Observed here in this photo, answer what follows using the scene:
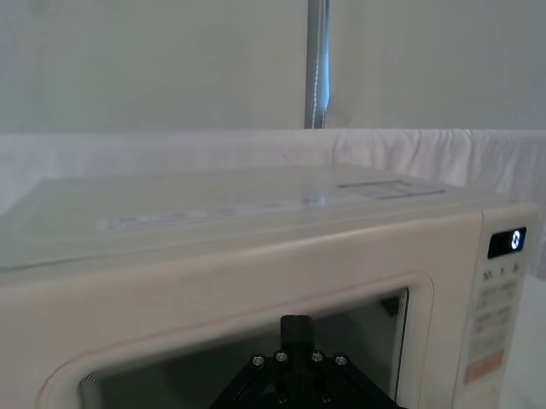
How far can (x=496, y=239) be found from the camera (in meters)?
0.290

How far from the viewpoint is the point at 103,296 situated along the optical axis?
15.3 cm

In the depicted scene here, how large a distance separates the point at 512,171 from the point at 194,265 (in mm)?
907

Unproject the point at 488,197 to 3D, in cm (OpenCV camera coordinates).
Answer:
(20.4, -0.7, 32.1)

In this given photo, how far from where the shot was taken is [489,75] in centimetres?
101.9

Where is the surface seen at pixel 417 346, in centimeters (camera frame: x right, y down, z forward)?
(11.9, 11.9, 28.1)

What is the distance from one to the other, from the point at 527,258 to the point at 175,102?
67.3cm

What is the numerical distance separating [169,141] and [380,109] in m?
0.634

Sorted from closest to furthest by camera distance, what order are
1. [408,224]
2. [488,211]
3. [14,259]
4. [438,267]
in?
[14,259]
[408,224]
[438,267]
[488,211]

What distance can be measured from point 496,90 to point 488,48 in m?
0.134

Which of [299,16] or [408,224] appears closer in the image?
[408,224]

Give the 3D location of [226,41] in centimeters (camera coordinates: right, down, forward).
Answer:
(-10.8, -36.1, 74.1)

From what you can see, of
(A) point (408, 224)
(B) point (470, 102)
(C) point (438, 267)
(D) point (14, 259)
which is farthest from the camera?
(B) point (470, 102)

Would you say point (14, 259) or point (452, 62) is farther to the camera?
point (452, 62)

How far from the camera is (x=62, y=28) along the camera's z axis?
2.062 feet

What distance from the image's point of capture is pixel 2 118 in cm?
62.4

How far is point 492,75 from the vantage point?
1.024 metres

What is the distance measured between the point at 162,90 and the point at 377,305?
0.646 m

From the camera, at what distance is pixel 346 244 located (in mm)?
214

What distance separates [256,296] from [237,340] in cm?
3.0

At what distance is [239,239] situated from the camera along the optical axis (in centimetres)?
20.0

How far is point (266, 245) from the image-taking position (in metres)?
0.195

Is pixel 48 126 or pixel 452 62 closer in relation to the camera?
pixel 48 126
